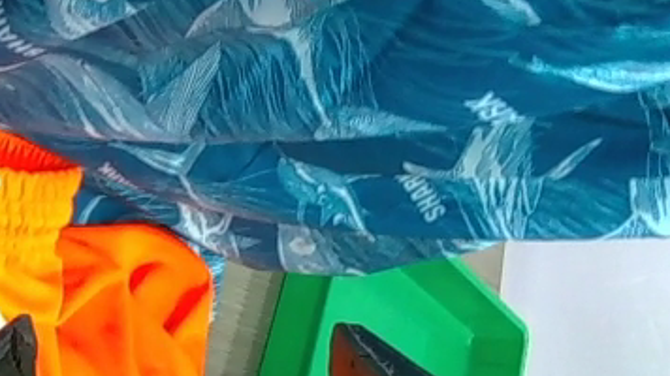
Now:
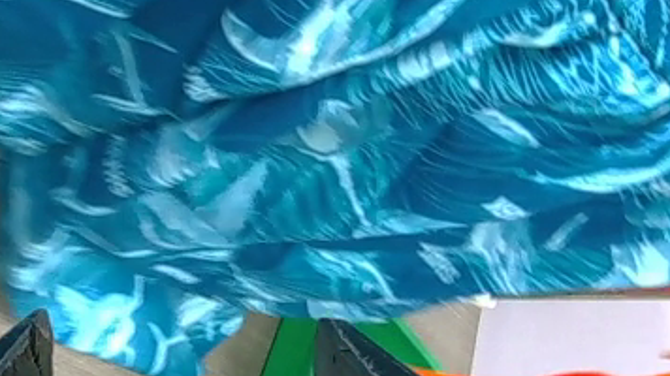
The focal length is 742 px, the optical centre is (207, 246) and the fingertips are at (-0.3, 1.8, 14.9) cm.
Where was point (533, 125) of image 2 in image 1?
out of view
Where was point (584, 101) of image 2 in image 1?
out of view
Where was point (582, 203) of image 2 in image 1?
[593, 114]
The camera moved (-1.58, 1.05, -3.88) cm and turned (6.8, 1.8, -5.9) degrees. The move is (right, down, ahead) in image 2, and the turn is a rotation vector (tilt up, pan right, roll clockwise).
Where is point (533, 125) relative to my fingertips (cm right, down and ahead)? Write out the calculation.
Match in image 1: out of view, so can't triangulate
Estimated depth ≈ 20.3 cm
Right of the camera = (x − centre x) × depth ÷ focal length = (533 − 207) × 20.3 ÷ 742 = 8.9 cm
Down from the camera = (y − centre y) × depth ÷ focal length = (125 − 246) × 20.3 ÷ 742 = -3.3 cm
From the fingertips = (right, down, depth) − fingertips = (8.9, -3.3, 20.3) − (-0.3, 1.8, 14.9) = (9.2, -5.1, 5.4) cm
Would the fingertips close on that exact spot? no
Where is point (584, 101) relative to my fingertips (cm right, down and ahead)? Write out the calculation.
Match in image 1: out of view, so can't triangulate
Estimated depth ≈ 18.5 cm
Right of the camera = (x − centre x) × depth ÷ focal length = (584 − 207) × 18.5 ÷ 742 = 9.4 cm
Down from the camera = (y − centre y) × depth ÷ focal length = (101 − 246) × 18.5 ÷ 742 = -3.6 cm
From the fingertips = (right, down, depth) − fingertips = (9.4, -3.6, 18.5) − (-0.3, 1.8, 14.9) = (9.7, -5.4, 3.6) cm
Would the fingertips close on that exact spot? no
